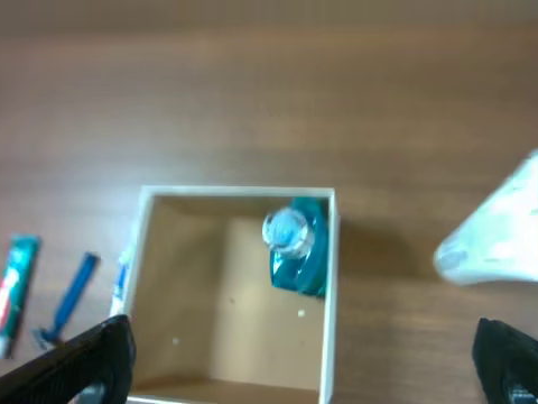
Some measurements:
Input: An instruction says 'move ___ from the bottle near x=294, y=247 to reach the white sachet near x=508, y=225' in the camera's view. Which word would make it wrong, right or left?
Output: Left.
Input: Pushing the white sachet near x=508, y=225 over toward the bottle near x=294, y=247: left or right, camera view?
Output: Left.
